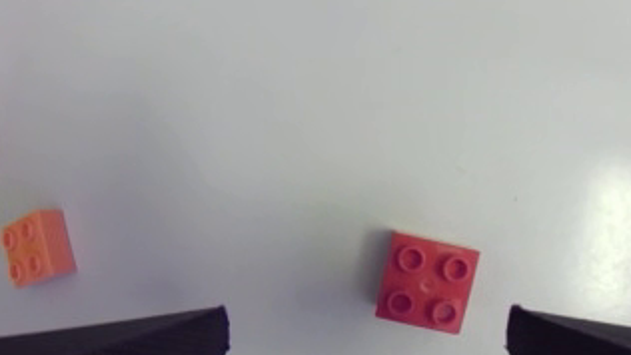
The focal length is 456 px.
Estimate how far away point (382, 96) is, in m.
0.179
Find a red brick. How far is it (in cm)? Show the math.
Position in the image: (424, 282)
Edge pixels: (383, 273), (468, 293)
Apparent size = sqrt((468 - 383)^2 + (293 - 273)^2) = 87 px
Real size: about 3.1 cm
Distance from the camera = focal length * real size / apparent size = 456 * 3.1 / 87 = 16.2 cm
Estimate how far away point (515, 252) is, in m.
0.175
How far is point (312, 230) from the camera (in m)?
0.180
